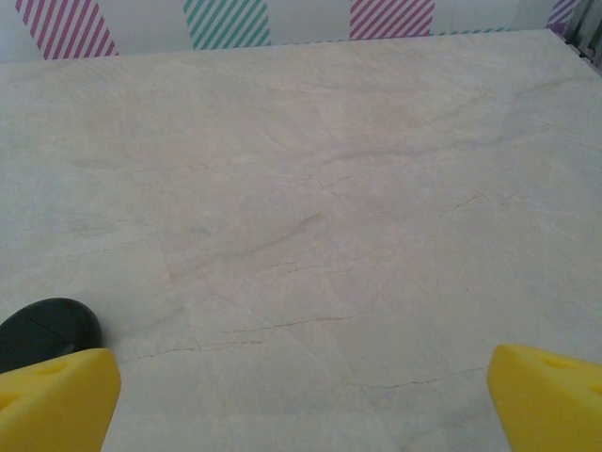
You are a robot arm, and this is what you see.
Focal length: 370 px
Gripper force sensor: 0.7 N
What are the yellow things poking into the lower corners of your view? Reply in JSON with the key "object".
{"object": "gripper fingers"}
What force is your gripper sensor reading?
My gripper force sensor reads 0.7 N.
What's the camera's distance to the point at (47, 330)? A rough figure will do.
17 cm
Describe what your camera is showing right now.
A pale, marble-patterned surface fills most of the view, with a rounded black object at the left, yellow gripper fingers in the lower corners and a white strip with coloured striped patches along the top.
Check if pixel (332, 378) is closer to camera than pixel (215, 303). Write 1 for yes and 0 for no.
1
